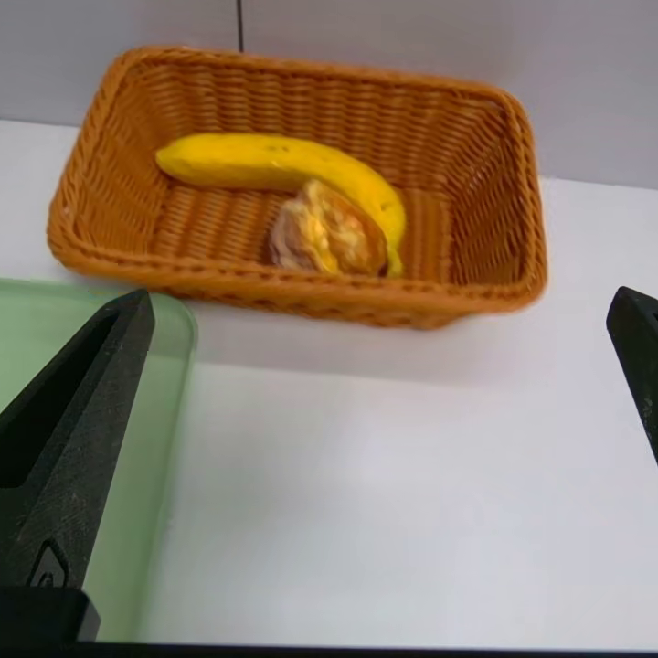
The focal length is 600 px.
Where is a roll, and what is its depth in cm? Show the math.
Location: (326, 240)
Edge pixels: (275, 220), (380, 236)
Size in pixels = sqrt((380 - 275)**2 + (236 - 220)**2) = 106 px
True size ~ 6.8 cm
Depth = focal length * true size / size in pixels = 600 * 6.8 / 106 = 38.5 cm
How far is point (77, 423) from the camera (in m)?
0.081
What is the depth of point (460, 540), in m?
0.357
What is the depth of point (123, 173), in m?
0.403
